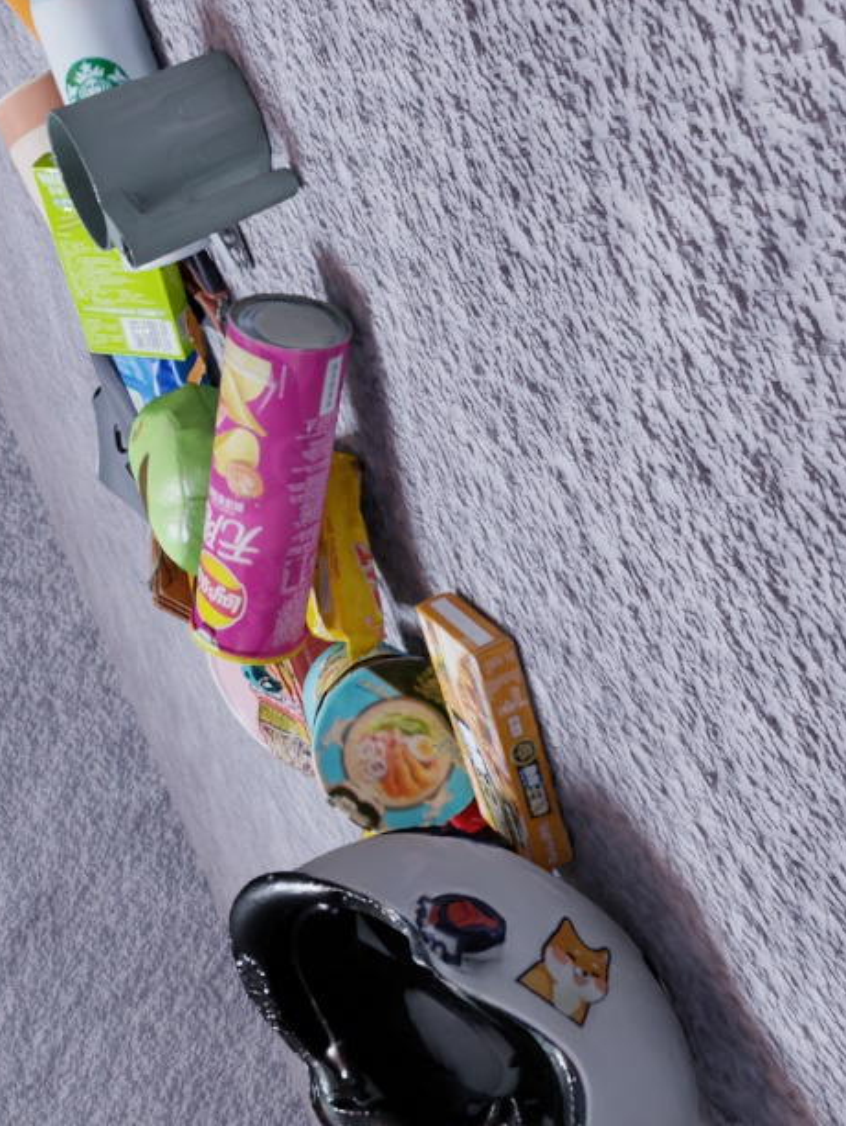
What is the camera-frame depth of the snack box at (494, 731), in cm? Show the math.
Edges: (453, 591), (547, 868)
Actual span parallel to the image plane ≈ 16.5 cm
Apparent span = √((547 - 453)² + (868 - 591)²) = 293 px
Focal length ≈ 1680 px
Distance = focal length × actual span / apparent span = 1680 × 16.5 / 293 = 94.6 cm
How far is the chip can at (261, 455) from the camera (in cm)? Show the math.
Edges: (294, 295), (243, 663)
Actual span parallel to the image plane ≈ 21.2 cm
Apparent span = √((294 - 243)² + (663 - 295)²) = 372 px
Distance = focal length × actual span / apparent span = 1680 × 21.2 / 372 = 95.7 cm
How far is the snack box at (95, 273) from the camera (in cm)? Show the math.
Edges: (50, 154), (118, 356)
Actual span parallel to the image plane ≈ 15.1 cm
Apparent span = √((118 - 50)² + (356 - 154)²) = 213 px
Distance = focal length × actual span / apparent span = 1680 × 15.1 / 213 = 119.1 cm
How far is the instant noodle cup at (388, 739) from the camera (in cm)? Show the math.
Edges: (381, 646), (381, 832)
Actual span parallel to the image plane ≈ 11.6 cm
Apparent span = 832 - 646 = 186 px
Distance = focal length × actual span / apparent span = 1680 × 11.6 / 186 = 104.8 cm
